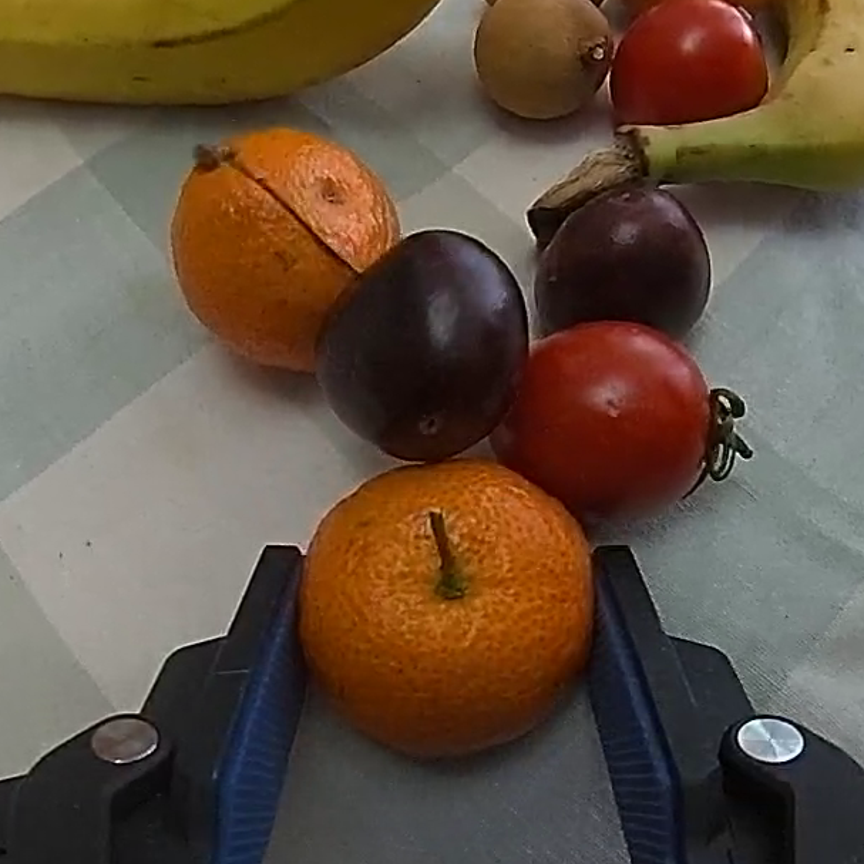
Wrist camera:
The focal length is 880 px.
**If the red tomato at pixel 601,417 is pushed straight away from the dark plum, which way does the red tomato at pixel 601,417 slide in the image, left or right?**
right

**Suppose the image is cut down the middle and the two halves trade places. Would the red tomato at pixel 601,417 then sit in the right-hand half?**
no

